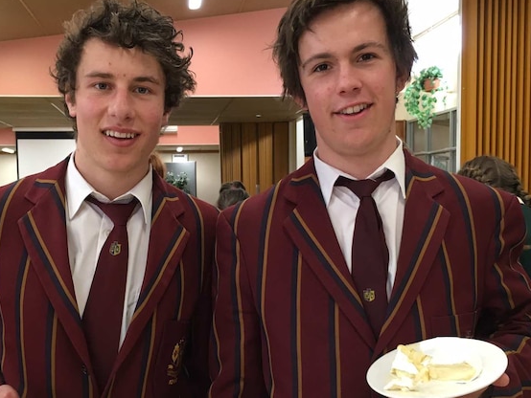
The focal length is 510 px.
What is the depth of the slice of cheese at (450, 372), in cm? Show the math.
Edge pixels: (429, 372), (477, 372)
Actual span ~ 8.7 cm
Apparent span = 477 - 429 = 48 px
Depth = focal length * actual span / apparent span = 510 * 8.7 / 48 = 92.4 cm
